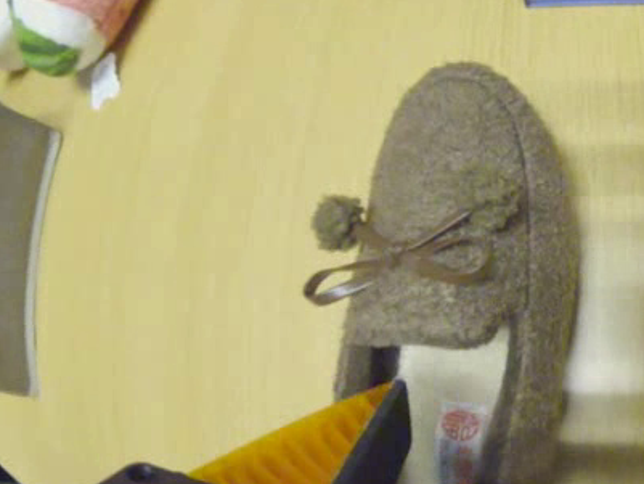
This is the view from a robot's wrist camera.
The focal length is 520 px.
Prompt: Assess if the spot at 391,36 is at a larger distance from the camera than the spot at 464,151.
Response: Yes.

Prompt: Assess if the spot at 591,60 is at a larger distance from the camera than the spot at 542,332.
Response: Yes.

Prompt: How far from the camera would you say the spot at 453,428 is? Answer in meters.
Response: The depth is 0.193 meters.

